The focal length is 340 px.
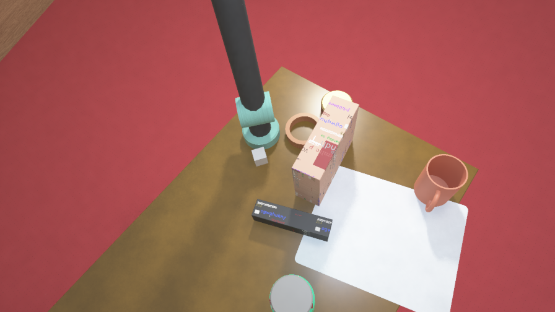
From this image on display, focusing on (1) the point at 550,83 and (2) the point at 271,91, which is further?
(1) the point at 550,83

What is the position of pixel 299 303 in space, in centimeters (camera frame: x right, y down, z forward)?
(3.9, 26.3, 59.9)

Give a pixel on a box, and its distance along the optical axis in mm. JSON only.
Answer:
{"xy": [324, 150], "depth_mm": 697}

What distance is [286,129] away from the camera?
886 mm

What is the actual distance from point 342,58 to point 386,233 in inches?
66.40

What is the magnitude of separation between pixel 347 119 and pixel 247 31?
0.276 m

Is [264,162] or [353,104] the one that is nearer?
[353,104]

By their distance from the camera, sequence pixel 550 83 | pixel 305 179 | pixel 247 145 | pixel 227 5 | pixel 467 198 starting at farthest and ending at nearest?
1. pixel 550 83
2. pixel 467 198
3. pixel 247 145
4. pixel 305 179
5. pixel 227 5

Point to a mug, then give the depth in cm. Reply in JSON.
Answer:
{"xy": [442, 175], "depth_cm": 78.8}

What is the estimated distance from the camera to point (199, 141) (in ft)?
6.653

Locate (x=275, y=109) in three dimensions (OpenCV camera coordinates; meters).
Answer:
(-0.004, -0.130, 0.948)

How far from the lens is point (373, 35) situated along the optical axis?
2288 mm

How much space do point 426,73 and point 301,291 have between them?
1.885 metres

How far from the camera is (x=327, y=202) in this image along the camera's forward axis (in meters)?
0.805

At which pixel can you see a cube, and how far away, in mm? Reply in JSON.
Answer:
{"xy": [259, 156], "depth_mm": 846}

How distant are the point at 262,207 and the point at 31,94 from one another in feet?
7.787

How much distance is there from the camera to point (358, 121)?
0.904 meters

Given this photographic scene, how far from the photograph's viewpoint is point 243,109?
0.776 meters

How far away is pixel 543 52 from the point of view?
6.817ft

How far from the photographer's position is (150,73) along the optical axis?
7.654 ft
